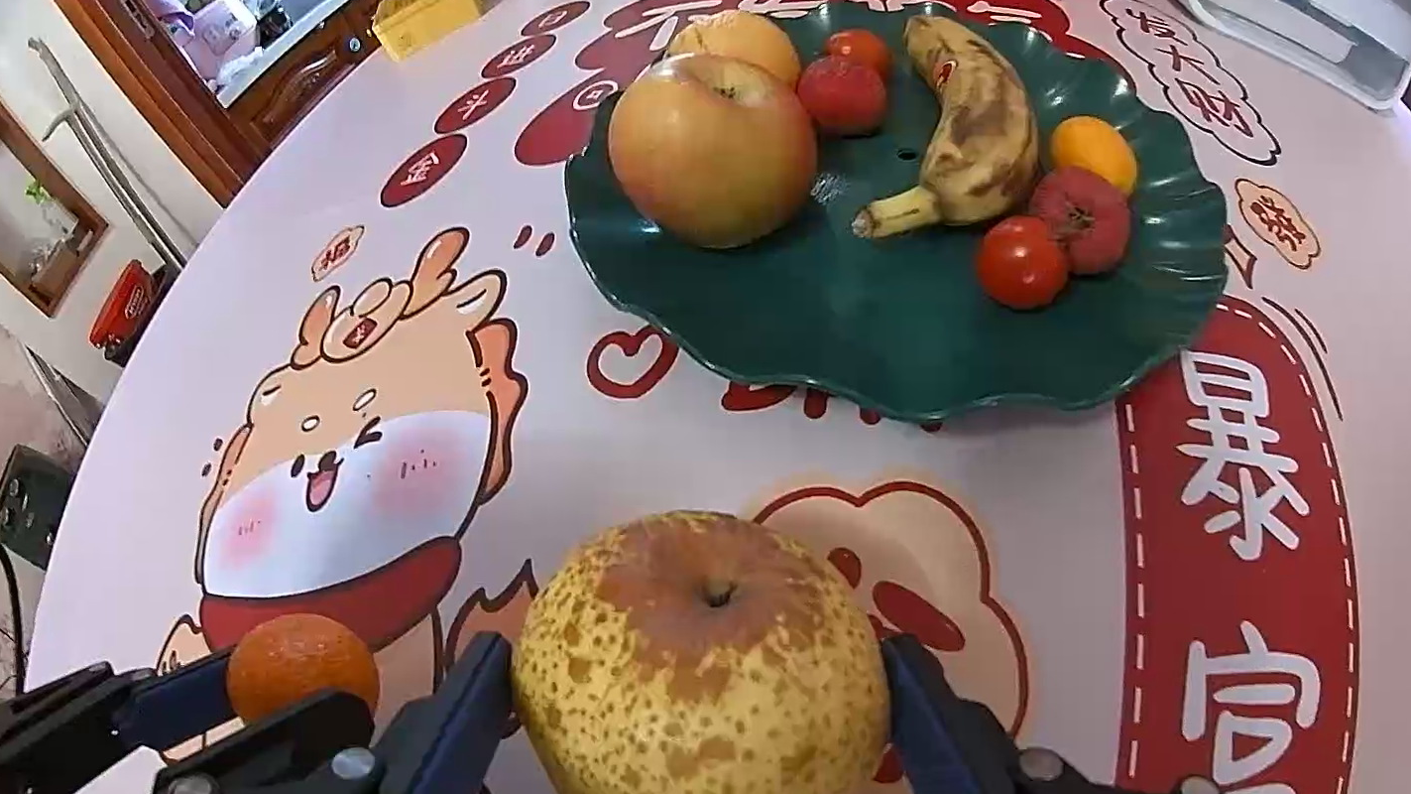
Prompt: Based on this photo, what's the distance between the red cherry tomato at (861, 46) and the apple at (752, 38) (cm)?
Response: 5.8

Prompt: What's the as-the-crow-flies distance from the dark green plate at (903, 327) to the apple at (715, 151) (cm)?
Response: 7.2

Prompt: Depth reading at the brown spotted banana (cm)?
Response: 14.9

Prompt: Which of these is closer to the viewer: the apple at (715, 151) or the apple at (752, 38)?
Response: apple at (715, 151)

